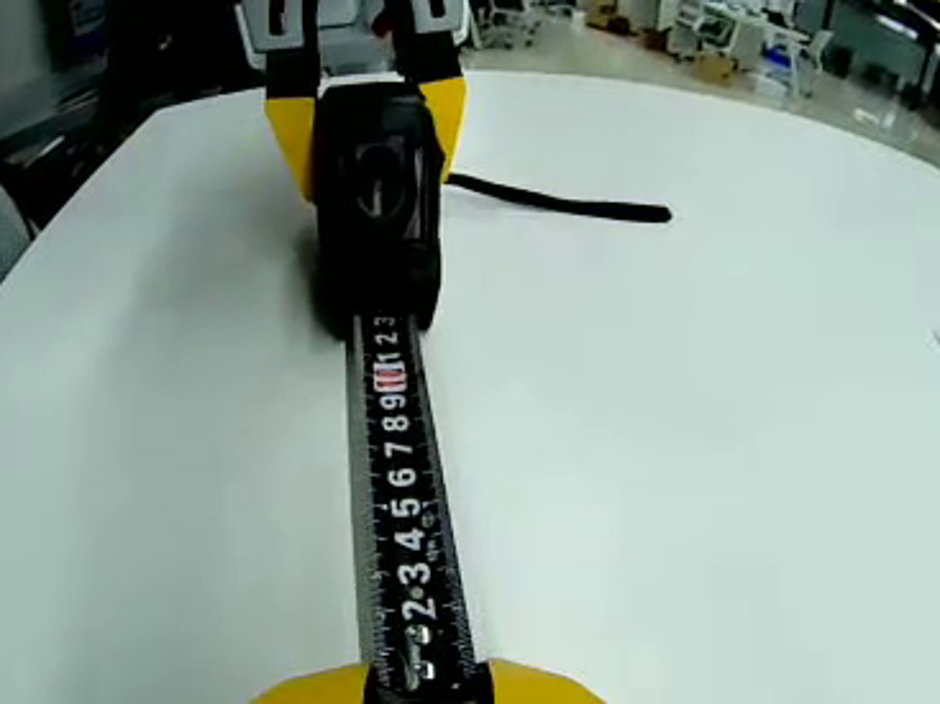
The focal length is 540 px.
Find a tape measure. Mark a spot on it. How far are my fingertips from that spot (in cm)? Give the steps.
Where the fingertips would meet: pixel (447, 650), depth ≈ 12.5 cm
Tape measure: pixel (413, 615), depth ≈ 12.6 cm
Forward = object depth − fingertip depth = 12.6 − 12.5 = 0.1 cm
Right of the fingertips ≈ -0.8 cm
Down from the fingertips ≈ -0.9 cm
Distance = √(forward² + right² + down²) = √(0.1² + (-0.8)² + (-0.9)²) = 1.2 cm
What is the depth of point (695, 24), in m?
3.259
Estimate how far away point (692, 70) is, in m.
3.398
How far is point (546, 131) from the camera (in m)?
0.374
